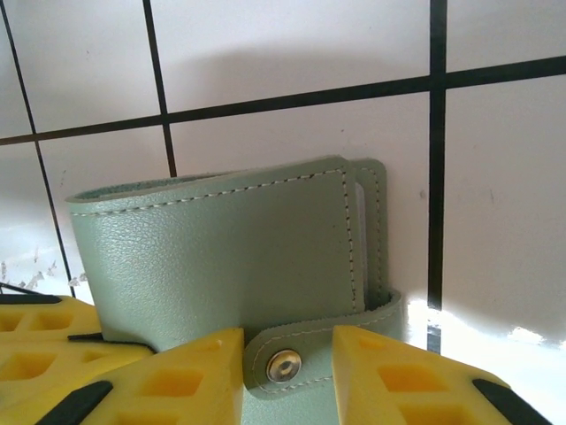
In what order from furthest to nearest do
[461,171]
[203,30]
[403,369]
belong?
[203,30] > [461,171] > [403,369]

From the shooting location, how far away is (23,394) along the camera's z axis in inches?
2.97

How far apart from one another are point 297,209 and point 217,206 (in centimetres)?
1.9

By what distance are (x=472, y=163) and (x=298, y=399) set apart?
0.260 ft

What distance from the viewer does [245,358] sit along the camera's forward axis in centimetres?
8.7

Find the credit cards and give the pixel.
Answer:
(361, 223)

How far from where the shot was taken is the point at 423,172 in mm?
96

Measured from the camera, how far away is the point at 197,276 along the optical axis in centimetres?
8.6

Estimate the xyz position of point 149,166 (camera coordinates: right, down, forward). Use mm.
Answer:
(-57, -21, 149)

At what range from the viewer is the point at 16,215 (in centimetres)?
21.9

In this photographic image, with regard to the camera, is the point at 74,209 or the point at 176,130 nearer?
the point at 74,209

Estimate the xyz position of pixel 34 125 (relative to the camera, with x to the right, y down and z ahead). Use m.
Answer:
(-0.132, -0.048, 0.184)

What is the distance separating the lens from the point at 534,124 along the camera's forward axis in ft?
0.267

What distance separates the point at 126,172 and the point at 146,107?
0.032m

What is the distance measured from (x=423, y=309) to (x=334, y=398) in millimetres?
37

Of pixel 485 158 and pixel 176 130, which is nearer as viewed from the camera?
pixel 485 158

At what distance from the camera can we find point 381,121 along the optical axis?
0.322 feet

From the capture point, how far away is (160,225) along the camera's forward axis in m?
0.082
